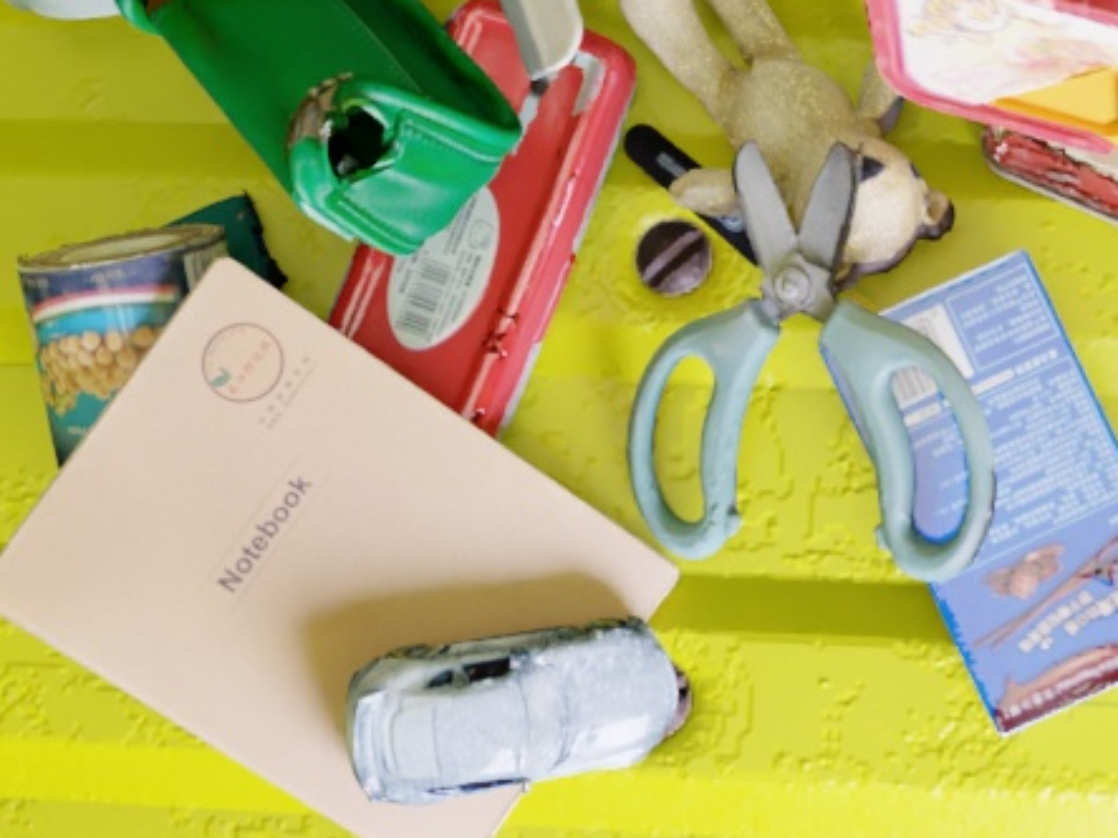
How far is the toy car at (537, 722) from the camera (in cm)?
83.0
